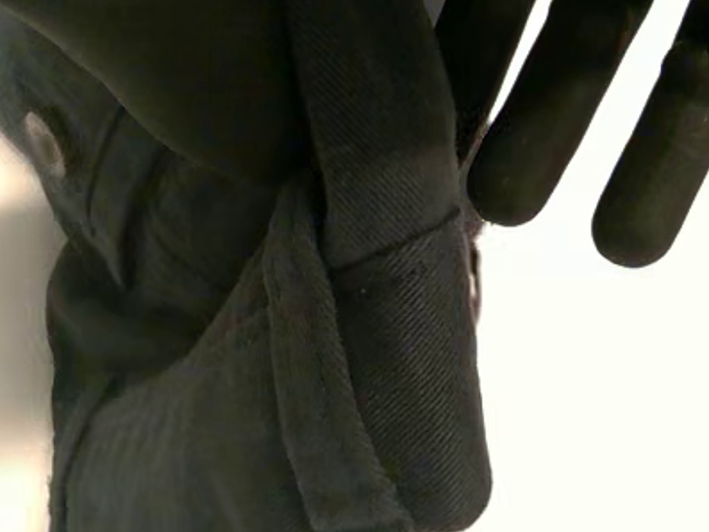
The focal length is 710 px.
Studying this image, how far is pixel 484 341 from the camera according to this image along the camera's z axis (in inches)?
13.65

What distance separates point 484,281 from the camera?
356 millimetres

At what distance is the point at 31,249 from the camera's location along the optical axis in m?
0.243

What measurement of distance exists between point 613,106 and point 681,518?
26.5 centimetres

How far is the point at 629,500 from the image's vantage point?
0.377 m

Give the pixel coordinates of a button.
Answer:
[41,143]

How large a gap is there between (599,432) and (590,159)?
0.169 metres

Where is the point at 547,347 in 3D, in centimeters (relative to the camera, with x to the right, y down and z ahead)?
(10.3, 4.3, 37.0)

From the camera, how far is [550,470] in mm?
350

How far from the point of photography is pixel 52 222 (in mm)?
249

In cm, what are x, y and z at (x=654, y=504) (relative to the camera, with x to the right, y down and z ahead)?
(17.0, 13.5, 38.7)

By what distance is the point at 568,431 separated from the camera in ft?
1.196

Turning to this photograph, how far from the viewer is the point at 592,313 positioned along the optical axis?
39.8cm

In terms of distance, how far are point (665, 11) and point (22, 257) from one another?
51.5cm

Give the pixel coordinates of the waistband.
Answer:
(374,359)

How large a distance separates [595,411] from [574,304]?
60 mm
